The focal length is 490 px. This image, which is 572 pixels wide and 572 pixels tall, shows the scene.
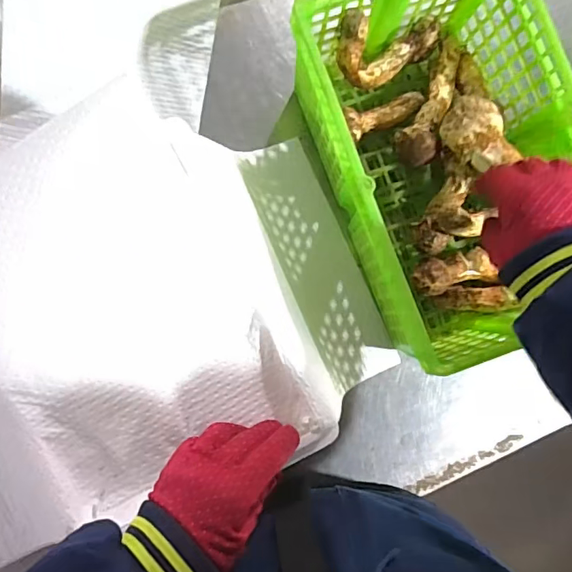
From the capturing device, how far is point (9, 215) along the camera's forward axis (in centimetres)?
36.6

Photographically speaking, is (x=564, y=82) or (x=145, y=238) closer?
(x=145, y=238)

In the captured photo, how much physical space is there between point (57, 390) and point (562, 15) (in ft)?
2.198

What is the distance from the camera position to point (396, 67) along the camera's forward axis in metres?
0.513

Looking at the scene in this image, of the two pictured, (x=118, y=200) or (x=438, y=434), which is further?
(x=438, y=434)

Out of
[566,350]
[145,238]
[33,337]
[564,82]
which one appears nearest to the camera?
[566,350]

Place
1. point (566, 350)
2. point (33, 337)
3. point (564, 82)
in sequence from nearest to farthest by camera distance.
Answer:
point (566, 350) → point (33, 337) → point (564, 82)

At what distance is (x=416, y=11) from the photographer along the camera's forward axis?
0.510 meters

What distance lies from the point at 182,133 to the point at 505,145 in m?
0.288

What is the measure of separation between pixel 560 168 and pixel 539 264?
0.088 m

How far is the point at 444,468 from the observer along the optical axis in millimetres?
518

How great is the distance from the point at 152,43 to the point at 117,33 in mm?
50

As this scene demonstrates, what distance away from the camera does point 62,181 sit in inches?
14.72

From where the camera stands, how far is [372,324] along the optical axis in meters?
0.526

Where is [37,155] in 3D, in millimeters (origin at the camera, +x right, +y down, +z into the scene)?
(-192, -100, 374)

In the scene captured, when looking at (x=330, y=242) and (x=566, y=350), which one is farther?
(x=330, y=242)

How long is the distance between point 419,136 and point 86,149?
30.0 cm

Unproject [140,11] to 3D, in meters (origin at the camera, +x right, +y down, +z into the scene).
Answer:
(-0.160, -0.300, 0.548)

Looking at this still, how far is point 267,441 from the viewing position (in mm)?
354

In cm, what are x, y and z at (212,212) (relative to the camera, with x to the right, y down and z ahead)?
(-6.3, -6.3, 42.2)

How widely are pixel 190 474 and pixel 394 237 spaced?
32.8 cm

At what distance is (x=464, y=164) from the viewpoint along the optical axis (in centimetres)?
48.6

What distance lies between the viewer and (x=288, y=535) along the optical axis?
0.367m
